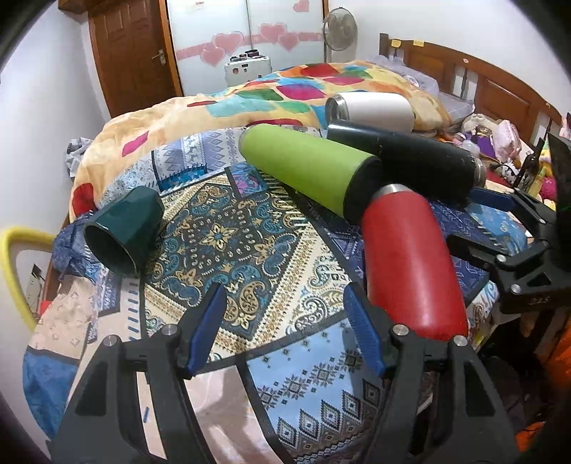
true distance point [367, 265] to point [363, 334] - 6 cm
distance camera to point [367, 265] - 14 cm
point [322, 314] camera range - 15 cm
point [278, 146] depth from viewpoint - 22 cm
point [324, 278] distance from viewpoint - 17 cm
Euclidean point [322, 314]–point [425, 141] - 21 cm
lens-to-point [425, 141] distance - 20 cm
